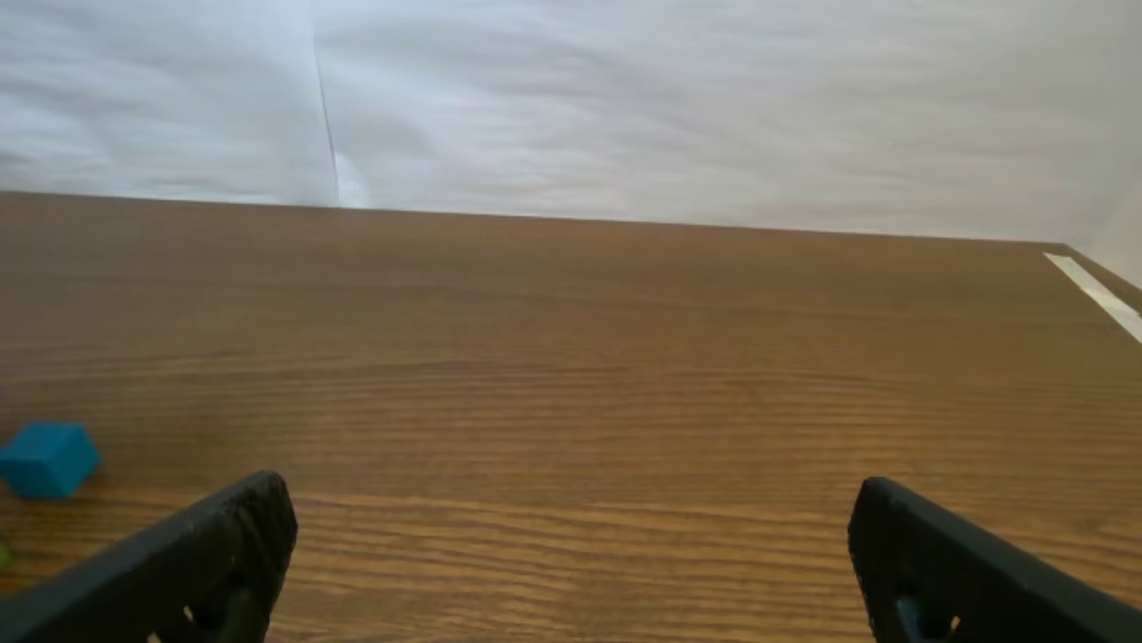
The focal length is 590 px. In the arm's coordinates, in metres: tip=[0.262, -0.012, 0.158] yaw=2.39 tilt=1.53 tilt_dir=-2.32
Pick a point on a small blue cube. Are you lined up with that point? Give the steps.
Small blue cube: at (49, 458)
Going straight down, the gripper lands: below the picture
Offset right in the picture ≈ -0.256 m
Offset up in the picture ≈ 0.140 m
Picture right, in the arm's axes = (cos(yaw), sin(yaw)) = (cos(2.39), sin(2.39)) = (-0.731, 0.683)
Picture up, in the arm's axes = (-sin(yaw), cos(yaw)) = (-0.683, -0.731)
Move = offset right × picture right + offset up × picture up = -0.256 × (-0.731, 0.683) + 0.140 × (-0.683, -0.731) = (0.092, -0.277) m
Target = tip + move = (0.262, -0.012) + (0.092, -0.277) = (0.354, -0.289) m
Length of the move = √(0.092² + (-0.277)²) = 0.292 m
Lined up (within 0.02 m)? 0.292 ≥ 0.02, so no
